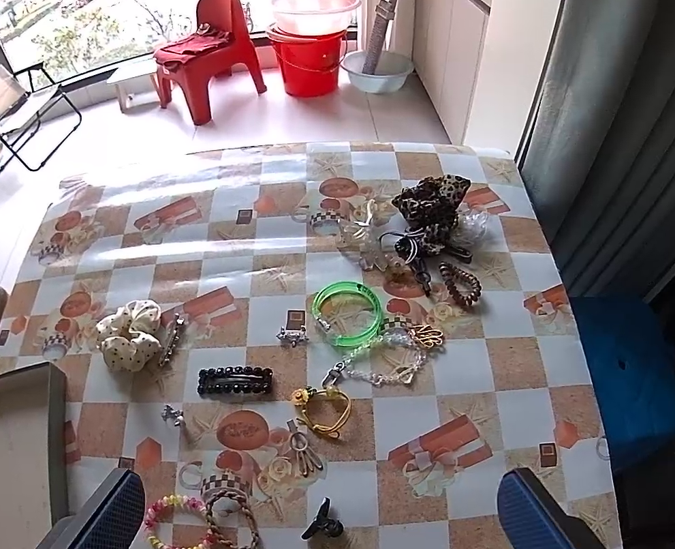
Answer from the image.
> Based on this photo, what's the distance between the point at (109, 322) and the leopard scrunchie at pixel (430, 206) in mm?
404 millimeters.
